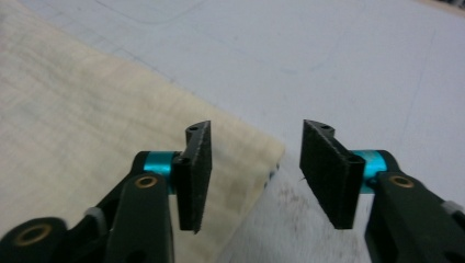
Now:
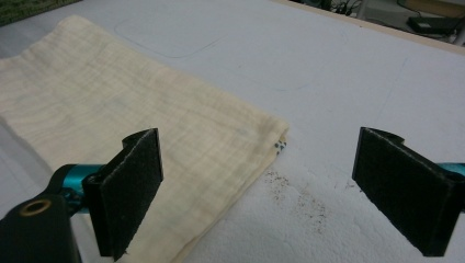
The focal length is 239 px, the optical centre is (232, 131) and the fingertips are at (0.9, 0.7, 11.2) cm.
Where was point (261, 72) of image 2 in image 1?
[264, 47]
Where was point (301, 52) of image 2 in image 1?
[310, 20]
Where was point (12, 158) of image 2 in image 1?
out of view
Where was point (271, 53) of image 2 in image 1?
[274, 20]
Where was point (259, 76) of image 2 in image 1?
[261, 51]
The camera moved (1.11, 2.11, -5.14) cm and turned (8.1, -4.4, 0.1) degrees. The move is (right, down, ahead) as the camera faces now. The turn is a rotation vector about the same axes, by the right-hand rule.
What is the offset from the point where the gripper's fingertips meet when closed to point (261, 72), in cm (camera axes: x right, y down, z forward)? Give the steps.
In image 1: (264, 47)
Lens distortion: small
Without the rotation = (264, 47) rotated by (-8.1, 4.4, -0.1) degrees = (281, 83)
Shift in x = 281 - 261 = 20 px
Pixels from centre = 281 - 232 = 49 px
Depth = (focal length · move right - pixels from centre · move ahead) / shift = (239 · 1.11 - 49 · (-5.14)) / 20 = (265.29 - (-251.86)) / 20 = 517.15 / 20 = 25.9 cm
Right of the camera = (x - centre x) · depth / focal length = (261 - 232) · 25.9 / 239 = 3.1 cm
Down from the camera = (y - centre y) · depth / focal length = (72 - 131) · 25.9 / 239 = -6.4 cm
Offset = (right, down, depth) - fingertips = (3.1, -6.4, 25.9) - (0.9, 0.7, 11.2) = (2.2, -7.1, 14.7) cm
Between the fingers? no
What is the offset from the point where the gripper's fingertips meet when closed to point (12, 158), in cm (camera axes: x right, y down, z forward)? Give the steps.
In image 1: out of view, so can't triangulate
Depth ≈ 18.3 cm
Right of the camera ≈ -17.0 cm
Down from the camera ≈ 2.1 cm
Offset = (right, down, depth) - fingertips = (-17.0, 2.1, 18.3) - (0.9, 0.7, 11.2) = (-17.9, 1.4, 7.1) cm
Between the fingers? no
